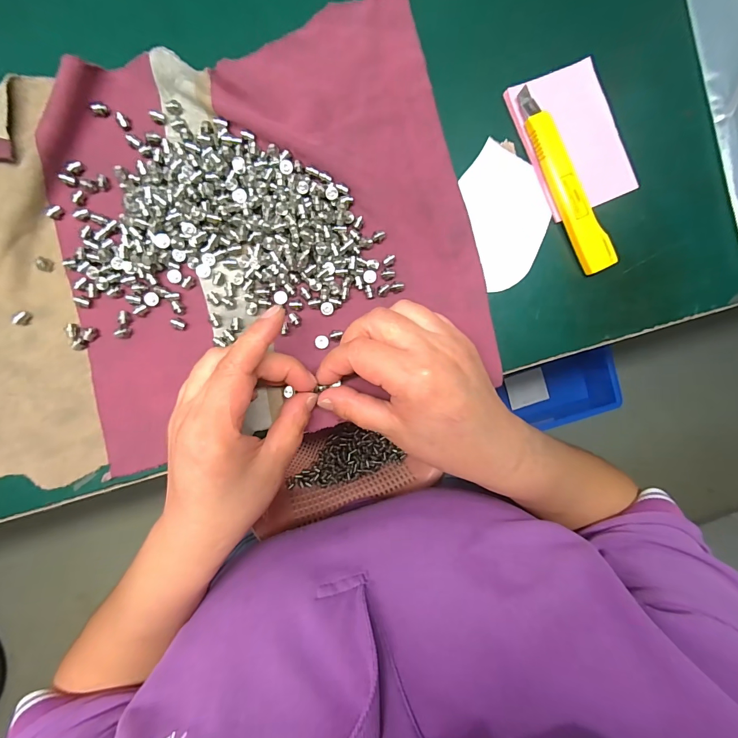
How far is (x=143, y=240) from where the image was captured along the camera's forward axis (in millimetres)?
236

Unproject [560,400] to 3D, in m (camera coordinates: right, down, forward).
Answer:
(0.514, 0.084, 1.024)

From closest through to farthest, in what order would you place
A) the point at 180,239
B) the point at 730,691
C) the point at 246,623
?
1. the point at 730,691
2. the point at 246,623
3. the point at 180,239

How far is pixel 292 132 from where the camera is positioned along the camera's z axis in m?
0.249

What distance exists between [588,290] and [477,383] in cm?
12.4

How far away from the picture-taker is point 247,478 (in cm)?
20.8

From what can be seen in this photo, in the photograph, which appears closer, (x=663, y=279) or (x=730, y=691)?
(x=730, y=691)

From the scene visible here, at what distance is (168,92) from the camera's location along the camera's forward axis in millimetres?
244

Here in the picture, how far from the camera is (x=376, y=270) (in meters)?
0.255

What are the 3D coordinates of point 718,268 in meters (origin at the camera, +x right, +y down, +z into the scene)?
(0.253, -0.073, 0.276)

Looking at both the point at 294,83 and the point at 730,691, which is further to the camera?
the point at 294,83

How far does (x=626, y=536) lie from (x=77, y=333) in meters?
0.390

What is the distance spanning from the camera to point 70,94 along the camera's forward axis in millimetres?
224

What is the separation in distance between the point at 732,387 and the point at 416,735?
1628mm

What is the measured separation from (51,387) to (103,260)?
0.087m

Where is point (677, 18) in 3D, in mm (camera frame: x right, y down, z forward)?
(220, -251, 273)

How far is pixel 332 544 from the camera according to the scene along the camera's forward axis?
25.7 cm

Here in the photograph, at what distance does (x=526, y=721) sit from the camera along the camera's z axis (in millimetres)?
173

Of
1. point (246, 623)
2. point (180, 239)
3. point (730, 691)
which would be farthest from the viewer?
point (180, 239)

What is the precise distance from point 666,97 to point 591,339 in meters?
0.182

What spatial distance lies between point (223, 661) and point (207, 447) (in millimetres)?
118

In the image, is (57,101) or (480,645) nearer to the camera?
(480,645)

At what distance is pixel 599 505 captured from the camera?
0.933ft
